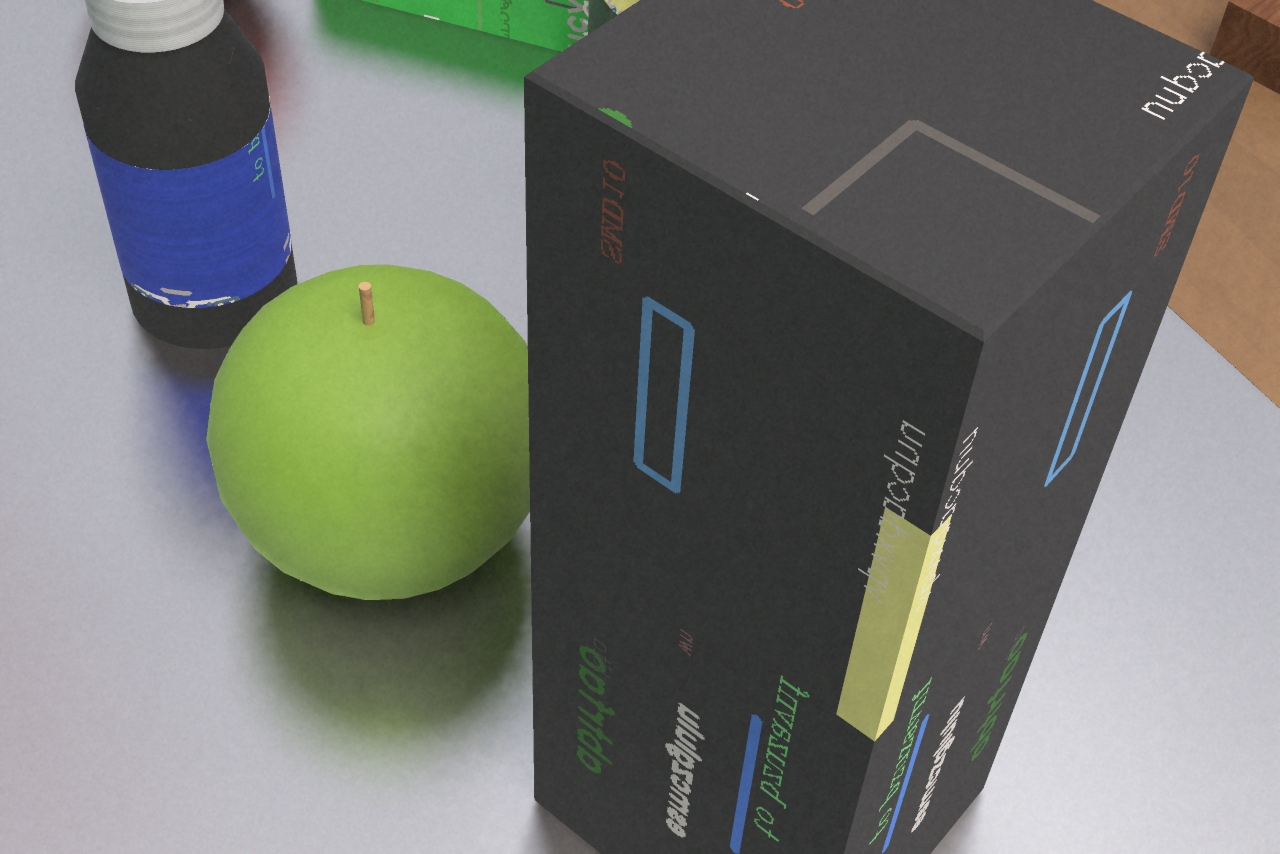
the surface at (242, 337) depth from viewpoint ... 365 millimetres
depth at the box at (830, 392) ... 214 millimetres
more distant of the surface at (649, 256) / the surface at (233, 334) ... The surface at (233, 334)
